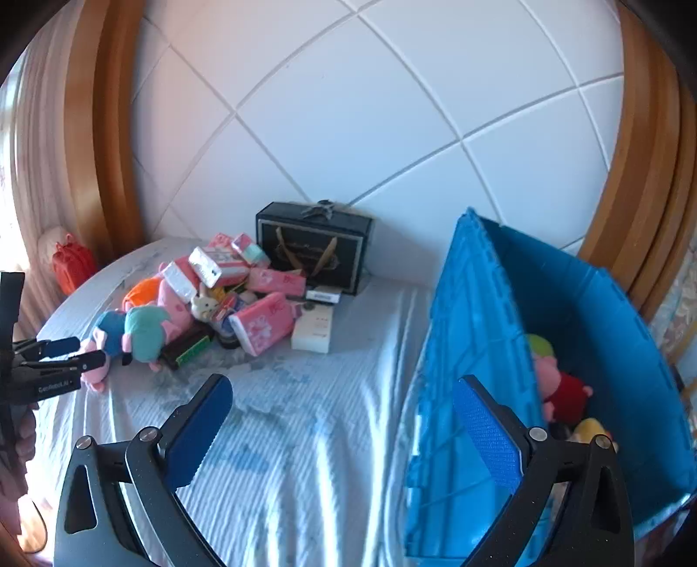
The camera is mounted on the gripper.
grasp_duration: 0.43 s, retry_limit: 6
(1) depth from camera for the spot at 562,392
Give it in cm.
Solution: 36.1 cm
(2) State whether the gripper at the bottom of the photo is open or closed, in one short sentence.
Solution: The gripper is open.
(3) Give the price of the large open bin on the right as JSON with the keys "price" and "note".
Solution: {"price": null, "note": "The photo can't show what the bin cost."}
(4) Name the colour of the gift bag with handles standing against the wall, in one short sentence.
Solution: The gift bag is black.
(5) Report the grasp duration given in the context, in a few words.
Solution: 0.43 s
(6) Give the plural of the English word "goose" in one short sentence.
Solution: The plural of "goose" is "geese".
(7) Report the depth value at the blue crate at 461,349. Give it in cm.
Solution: 28.0 cm
